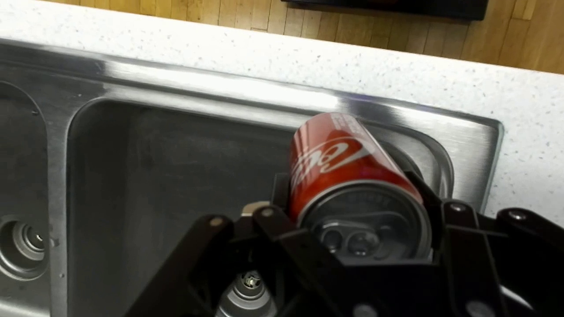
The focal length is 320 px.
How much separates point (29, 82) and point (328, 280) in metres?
0.37

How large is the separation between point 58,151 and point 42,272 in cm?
33.2

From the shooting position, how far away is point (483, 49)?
1004 millimetres

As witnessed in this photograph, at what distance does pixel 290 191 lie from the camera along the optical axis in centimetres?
14.9

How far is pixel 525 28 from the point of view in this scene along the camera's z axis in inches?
38.50

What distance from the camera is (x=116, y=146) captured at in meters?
0.40

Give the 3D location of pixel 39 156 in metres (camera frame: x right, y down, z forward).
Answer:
(-0.356, -0.003, 0.472)

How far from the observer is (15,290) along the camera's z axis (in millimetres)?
541

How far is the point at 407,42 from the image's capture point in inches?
40.66

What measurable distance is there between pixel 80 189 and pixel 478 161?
1.316 feet

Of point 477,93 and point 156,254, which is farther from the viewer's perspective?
point 156,254

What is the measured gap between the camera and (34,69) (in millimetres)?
319

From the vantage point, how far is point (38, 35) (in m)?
0.32

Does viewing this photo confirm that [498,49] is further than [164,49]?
Yes

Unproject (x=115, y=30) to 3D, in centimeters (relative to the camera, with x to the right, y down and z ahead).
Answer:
(-16.0, -12.2, 30.6)

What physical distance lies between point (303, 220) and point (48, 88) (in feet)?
1.05

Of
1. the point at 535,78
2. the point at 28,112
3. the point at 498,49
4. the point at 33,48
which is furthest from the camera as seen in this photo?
the point at 498,49

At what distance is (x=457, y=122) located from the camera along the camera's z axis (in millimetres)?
276

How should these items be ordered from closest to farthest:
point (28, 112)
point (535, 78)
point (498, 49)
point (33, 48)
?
point (535, 78), point (33, 48), point (28, 112), point (498, 49)

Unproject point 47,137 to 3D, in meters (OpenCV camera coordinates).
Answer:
(-0.238, -0.021, 0.326)

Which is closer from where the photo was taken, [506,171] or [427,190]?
[427,190]

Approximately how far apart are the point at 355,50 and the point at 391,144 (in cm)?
9.1

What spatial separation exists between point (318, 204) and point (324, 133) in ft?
0.18
